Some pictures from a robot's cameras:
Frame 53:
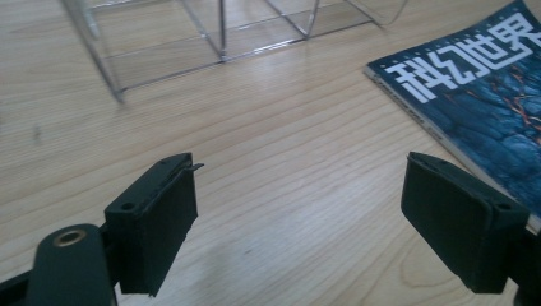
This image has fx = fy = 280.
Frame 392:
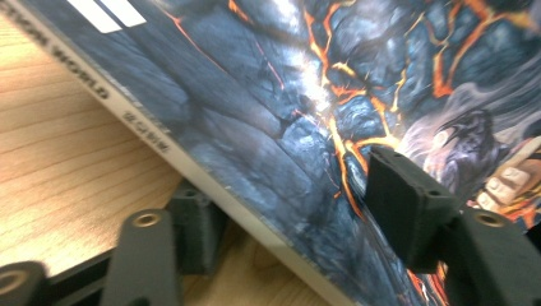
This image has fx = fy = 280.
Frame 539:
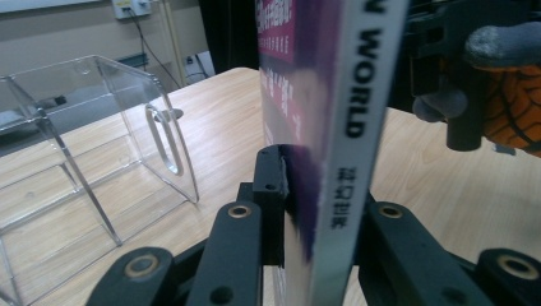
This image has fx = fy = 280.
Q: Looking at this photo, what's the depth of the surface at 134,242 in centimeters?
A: 26.5 cm.
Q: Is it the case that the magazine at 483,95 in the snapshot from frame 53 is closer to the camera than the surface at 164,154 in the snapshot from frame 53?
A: No.
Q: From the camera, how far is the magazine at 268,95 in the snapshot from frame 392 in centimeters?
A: 9.4 cm.
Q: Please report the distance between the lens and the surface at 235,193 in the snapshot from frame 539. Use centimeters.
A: 31.5 cm.
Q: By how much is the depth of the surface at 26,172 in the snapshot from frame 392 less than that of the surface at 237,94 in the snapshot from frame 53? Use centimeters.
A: 10.8 cm.
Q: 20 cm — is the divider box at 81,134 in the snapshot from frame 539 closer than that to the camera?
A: No.
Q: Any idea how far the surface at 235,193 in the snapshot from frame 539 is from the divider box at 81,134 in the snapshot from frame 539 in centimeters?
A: 29.4 cm.
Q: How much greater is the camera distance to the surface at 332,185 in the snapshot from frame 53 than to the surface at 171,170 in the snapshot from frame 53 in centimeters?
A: 8.4 cm.
